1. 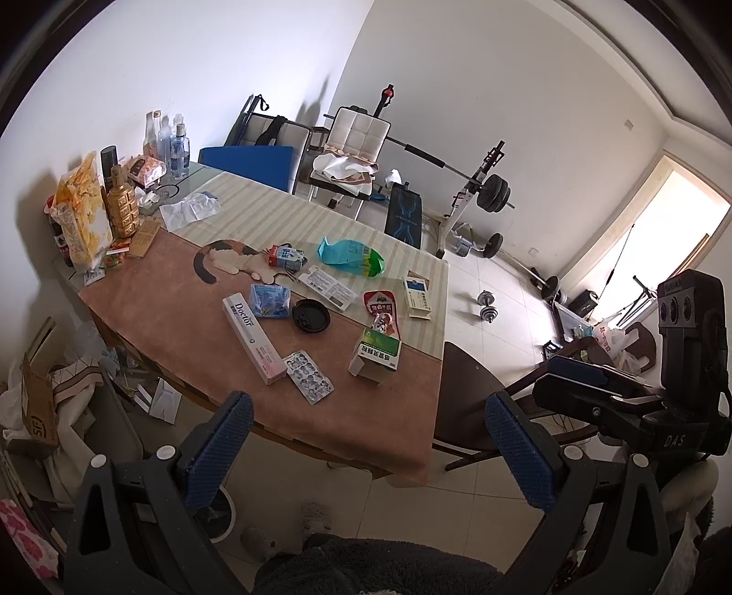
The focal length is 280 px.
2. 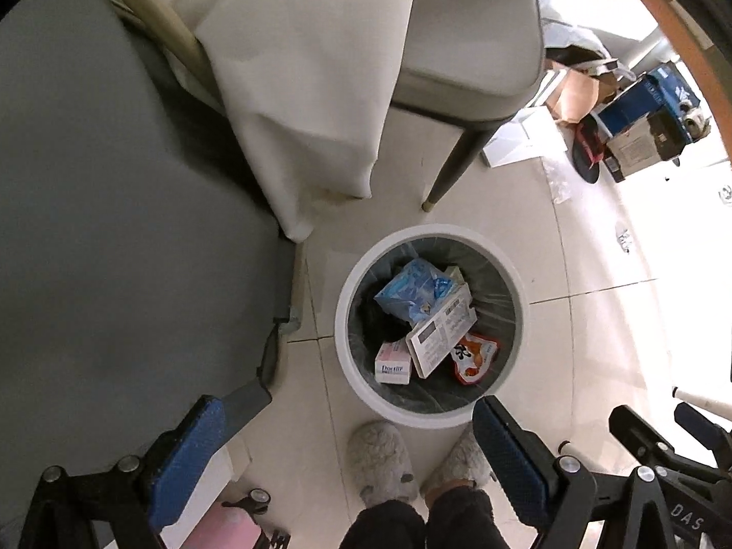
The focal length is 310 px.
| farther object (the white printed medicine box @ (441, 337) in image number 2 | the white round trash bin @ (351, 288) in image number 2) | white printed medicine box |
